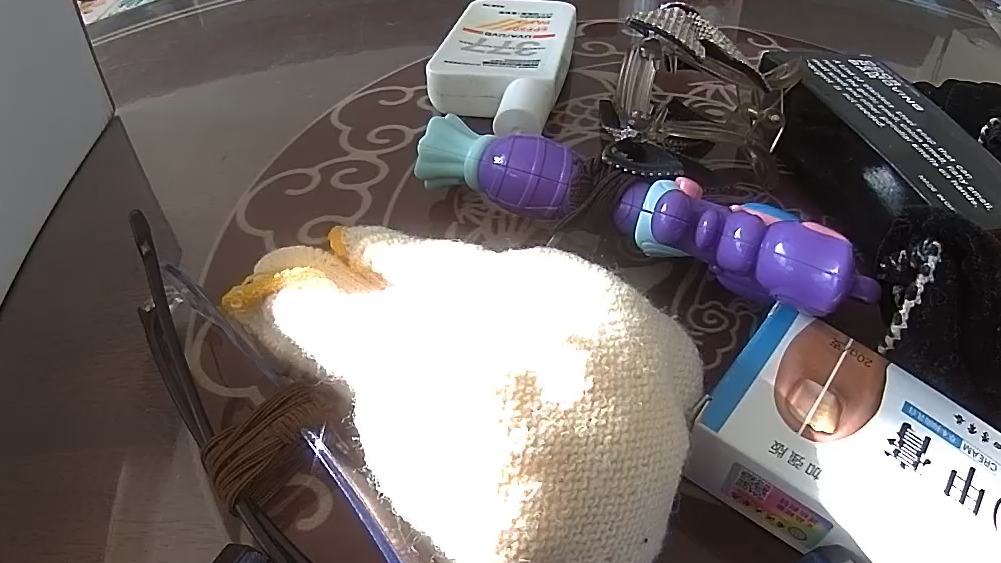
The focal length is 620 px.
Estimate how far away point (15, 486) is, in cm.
12.1
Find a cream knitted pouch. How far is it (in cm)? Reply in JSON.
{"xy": [516, 423], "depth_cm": 8.7}
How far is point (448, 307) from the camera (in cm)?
9.8
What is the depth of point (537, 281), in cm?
10.1
